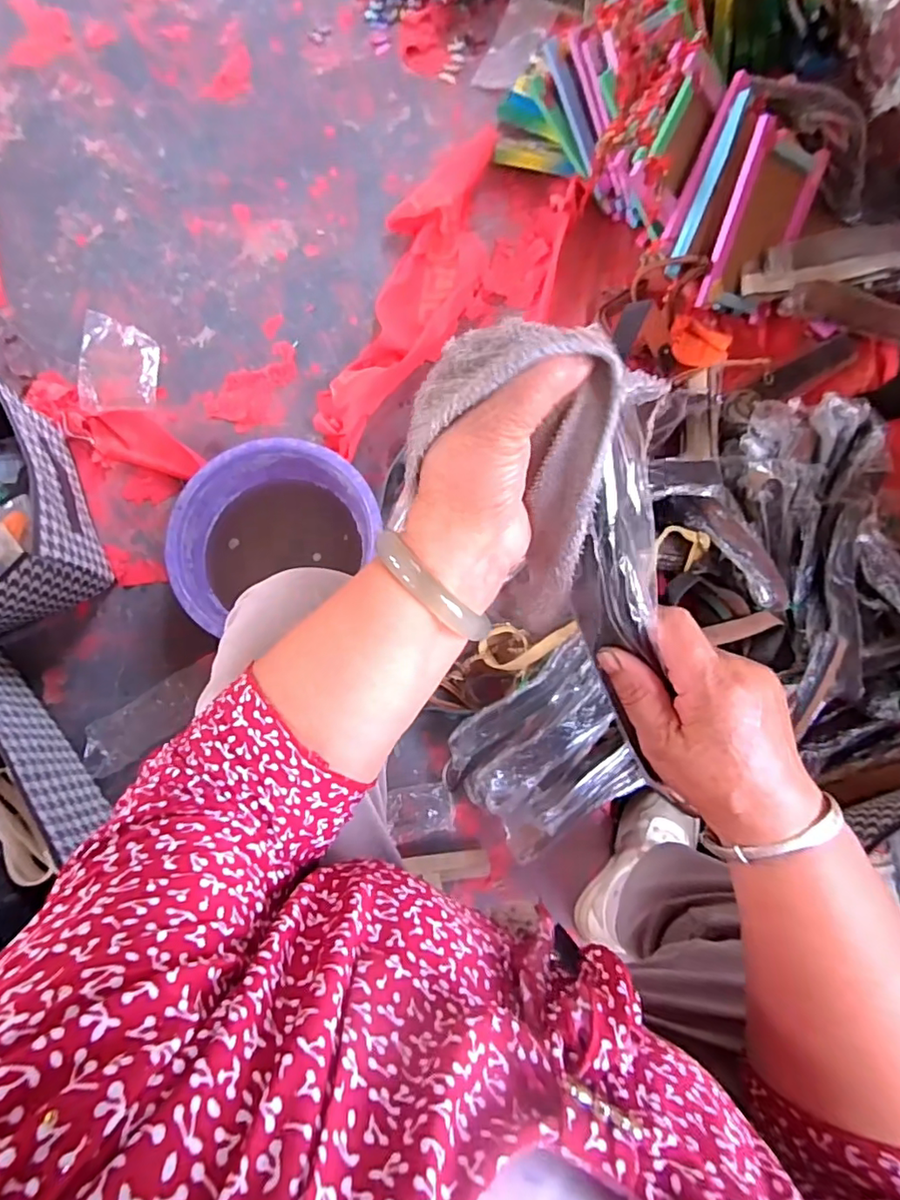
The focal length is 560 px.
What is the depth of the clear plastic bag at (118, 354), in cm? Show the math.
Edges: (96, 311), (96, 411)
Physical size: about 16.7 cm
Size in the image = 411 - 311 = 100 px
Depth = focal length * physical size / size in the image = 560 * 16.7 / 100 = 93.5 cm
